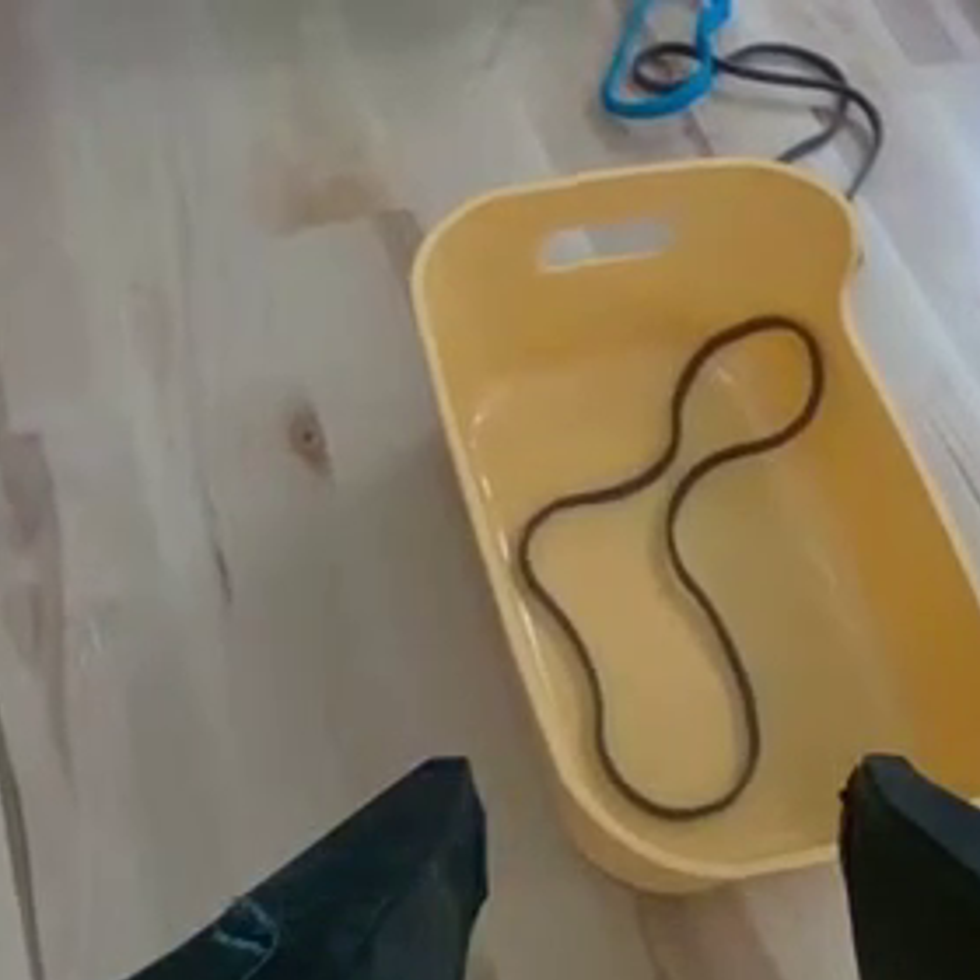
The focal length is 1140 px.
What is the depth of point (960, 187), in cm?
34.7
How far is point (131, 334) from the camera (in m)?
0.289
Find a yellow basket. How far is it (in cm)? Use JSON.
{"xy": [813, 526], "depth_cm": 27.9}
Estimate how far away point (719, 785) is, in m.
0.252
